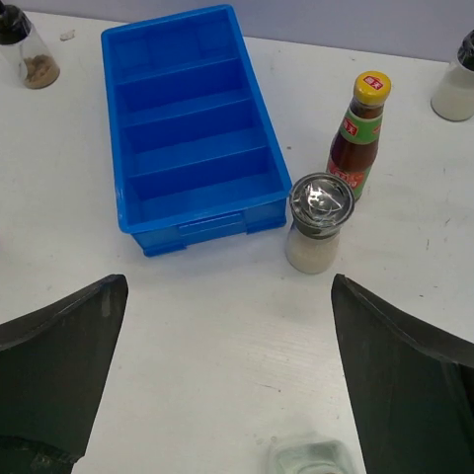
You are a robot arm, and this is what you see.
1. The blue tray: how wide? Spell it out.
twenty centimetres
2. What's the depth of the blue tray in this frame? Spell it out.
fifty-one centimetres
